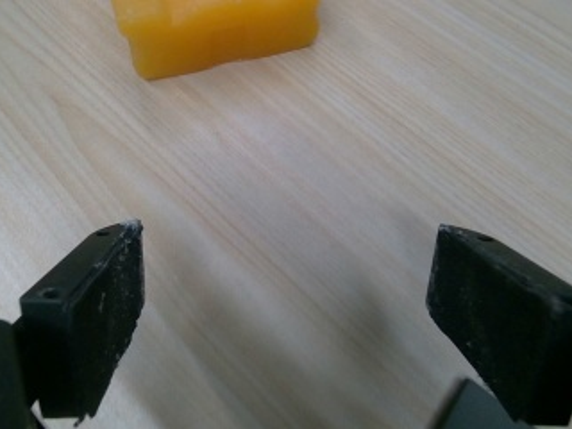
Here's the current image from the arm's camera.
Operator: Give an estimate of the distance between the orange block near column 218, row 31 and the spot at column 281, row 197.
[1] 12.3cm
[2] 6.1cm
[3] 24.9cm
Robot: [2] 6.1cm
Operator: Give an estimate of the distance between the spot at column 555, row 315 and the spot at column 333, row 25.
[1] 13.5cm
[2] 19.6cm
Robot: [1] 13.5cm
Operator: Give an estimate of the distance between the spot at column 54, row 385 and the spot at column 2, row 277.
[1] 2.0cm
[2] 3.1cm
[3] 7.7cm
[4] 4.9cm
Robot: [3] 7.7cm
